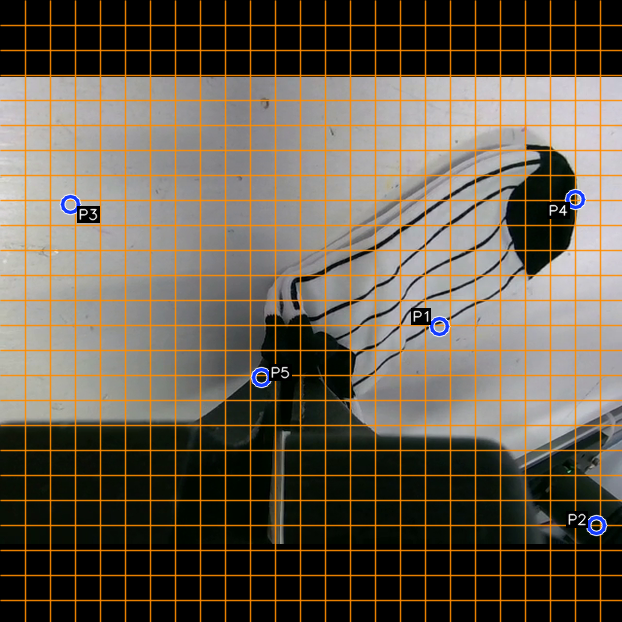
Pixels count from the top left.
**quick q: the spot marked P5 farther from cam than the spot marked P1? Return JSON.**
{"result": false}

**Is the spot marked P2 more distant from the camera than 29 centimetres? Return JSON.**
{"result": true}

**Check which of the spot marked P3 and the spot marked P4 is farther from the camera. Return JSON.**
{"result": "spot marked P4"}

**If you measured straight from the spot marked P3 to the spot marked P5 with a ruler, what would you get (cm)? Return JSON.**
{"result_cm": 7.1}

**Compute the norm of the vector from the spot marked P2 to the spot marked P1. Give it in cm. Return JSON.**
{"result_cm": 33.9}

